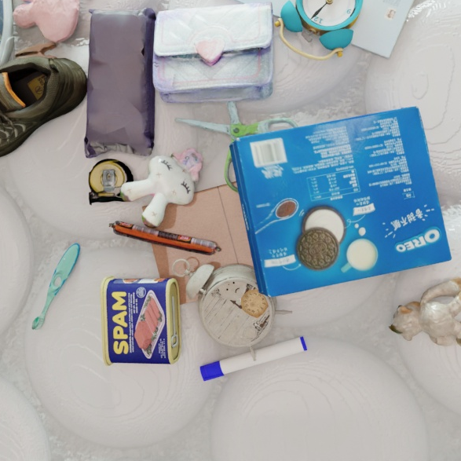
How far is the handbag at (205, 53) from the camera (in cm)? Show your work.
Edge pixels: (153, 54), (273, 54)
Real size across the view: about 15.7 cm
Size in the image = 273 - 153 = 120 px
Focal length: about 720 px
Depth = focal length * real size / size in the image = 720 * 15.7 / 120 = 94.2 cm
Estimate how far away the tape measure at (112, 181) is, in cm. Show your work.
Edge pixels: (88, 180), (133, 180)
Real size across the view: about 6.2 cm
Size in the image = 133 - 88 = 45 px
Depth = focal length * real size / size in the image = 720 * 6.2 / 45 = 99.2 cm
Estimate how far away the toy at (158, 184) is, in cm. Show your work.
Edge pixels: (128, 201), (191, 148)
Real size across the view: about 10.9 cm
Size in the image = sqrt((191 - 128)^2 + (201 - 148)^2) = 82 px
Depth = focal length * real size / size in the image = 720 * 10.9 / 82 = 95.7 cm
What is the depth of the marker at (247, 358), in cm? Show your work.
Edge pixels: (200, 374), (305, 342)
Real size across the view: about 14.4 cm
Size in the image = sqrt((305 - 200)^2 + (374 - 342)^2) = 110 px
Depth = focal length * real size / size in the image = 720 * 14.4 / 110 = 94.3 cm
